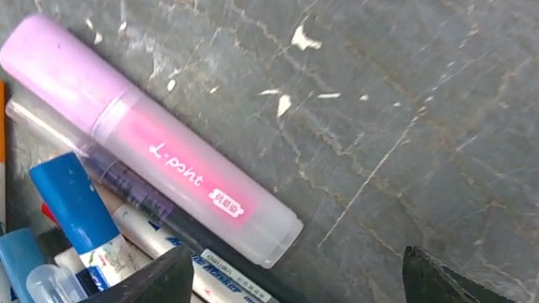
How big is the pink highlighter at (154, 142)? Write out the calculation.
Real span ≈ 11.6 cm
Endpoints: (13, 33), (288, 246)
Span in the image = √((288 − 13)² + (246 − 33)²) = 348 px
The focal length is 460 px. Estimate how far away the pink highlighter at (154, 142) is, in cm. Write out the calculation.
Depth = focal length × real span / span in the image = 460 × 11.6 / 348 = 15.3 cm
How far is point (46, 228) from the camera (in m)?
0.174
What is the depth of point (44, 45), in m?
0.151
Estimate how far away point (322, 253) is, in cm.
17.8
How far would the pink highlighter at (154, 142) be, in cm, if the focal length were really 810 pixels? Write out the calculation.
Depth = focal length × real span / span in the image = 810 × 11.6 / 348 = 27.0 cm
